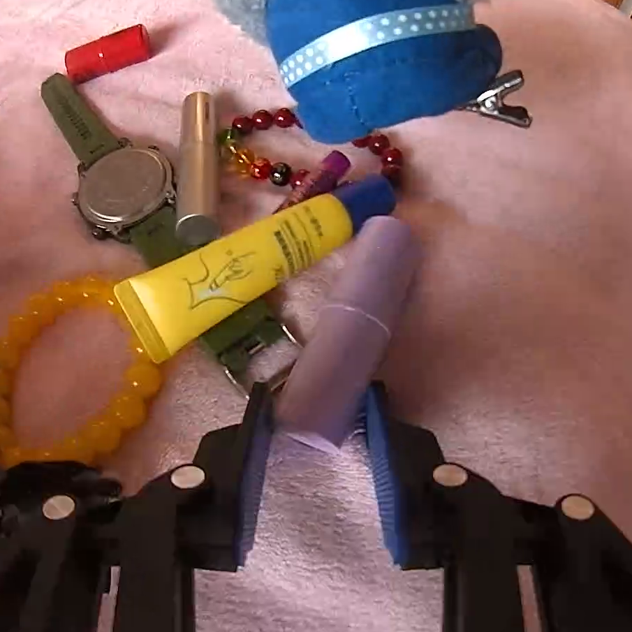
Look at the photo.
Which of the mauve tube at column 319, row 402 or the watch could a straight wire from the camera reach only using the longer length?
the watch
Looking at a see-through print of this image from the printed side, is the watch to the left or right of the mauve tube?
left
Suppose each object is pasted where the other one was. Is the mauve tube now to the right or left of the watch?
left
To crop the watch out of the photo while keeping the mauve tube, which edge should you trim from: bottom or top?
top
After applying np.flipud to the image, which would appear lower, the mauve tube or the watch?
the watch
